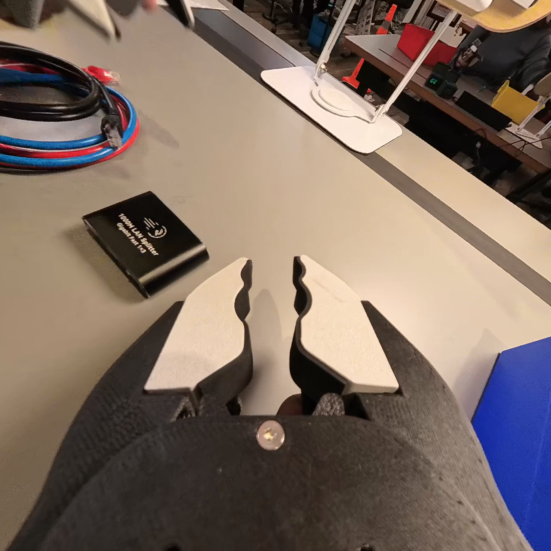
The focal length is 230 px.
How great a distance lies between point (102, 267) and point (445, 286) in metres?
0.317

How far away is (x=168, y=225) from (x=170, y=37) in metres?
0.396

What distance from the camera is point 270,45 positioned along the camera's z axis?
1.488 feet

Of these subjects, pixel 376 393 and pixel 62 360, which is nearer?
pixel 376 393

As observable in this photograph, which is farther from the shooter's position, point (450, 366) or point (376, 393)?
point (450, 366)

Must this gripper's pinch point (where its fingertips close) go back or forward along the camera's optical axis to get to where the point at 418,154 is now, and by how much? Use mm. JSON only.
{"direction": "forward", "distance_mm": 242}

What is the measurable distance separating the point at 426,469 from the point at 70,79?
385 mm

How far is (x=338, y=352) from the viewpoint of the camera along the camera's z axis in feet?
0.238

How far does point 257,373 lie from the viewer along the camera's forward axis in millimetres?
158

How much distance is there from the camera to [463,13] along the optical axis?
27.7cm

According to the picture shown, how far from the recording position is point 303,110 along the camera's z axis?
0.349 m

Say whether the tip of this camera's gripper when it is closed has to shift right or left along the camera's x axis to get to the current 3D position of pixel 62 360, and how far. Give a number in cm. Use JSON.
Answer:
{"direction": "left", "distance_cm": 12.2}

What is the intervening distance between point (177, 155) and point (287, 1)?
5.492m

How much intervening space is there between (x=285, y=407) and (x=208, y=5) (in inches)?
28.64

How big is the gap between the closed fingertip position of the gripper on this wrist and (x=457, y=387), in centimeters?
18.8

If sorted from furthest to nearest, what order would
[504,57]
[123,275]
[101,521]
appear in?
[504,57] → [123,275] → [101,521]

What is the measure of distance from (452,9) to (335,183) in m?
0.254

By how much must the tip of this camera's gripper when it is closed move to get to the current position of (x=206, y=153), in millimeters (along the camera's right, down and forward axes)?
(-75, -124, 109)

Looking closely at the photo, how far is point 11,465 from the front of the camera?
0.110 metres

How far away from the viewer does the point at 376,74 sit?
1323 millimetres

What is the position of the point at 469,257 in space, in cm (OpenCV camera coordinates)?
(23.8, -2.2, 28.3)

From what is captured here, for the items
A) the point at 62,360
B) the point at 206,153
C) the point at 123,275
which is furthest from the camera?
the point at 206,153

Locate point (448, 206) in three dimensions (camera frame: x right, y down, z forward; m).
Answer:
(0.246, -0.098, 0.329)

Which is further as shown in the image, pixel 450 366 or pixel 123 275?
pixel 450 366

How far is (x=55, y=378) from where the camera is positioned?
129 millimetres

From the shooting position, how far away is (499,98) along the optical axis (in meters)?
1.247

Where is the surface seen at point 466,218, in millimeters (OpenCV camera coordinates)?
(270, -81, 327)
